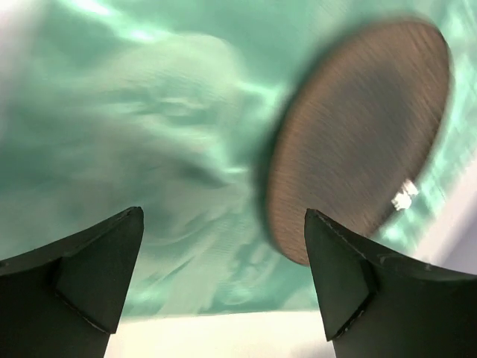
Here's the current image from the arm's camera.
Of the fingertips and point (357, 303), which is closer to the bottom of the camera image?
Point (357, 303) is closer to the bottom edge than the fingertips.
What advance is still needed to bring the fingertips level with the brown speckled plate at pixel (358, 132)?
Around 12.9 cm forward.
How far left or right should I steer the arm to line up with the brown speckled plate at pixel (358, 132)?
That's 12.3 cm to the right.
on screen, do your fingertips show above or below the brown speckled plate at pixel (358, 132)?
The fingertips appear below the brown speckled plate at pixel (358, 132) in the image.
